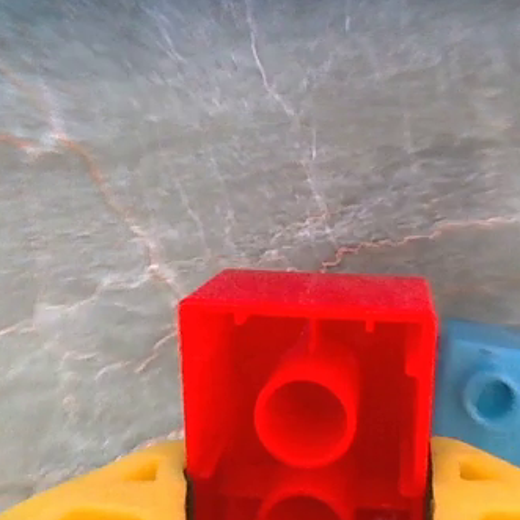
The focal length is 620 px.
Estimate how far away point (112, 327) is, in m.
0.14
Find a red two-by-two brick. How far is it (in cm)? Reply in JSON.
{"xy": [307, 369], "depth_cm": 7.8}
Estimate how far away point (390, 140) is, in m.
0.12
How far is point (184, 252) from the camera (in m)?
0.13
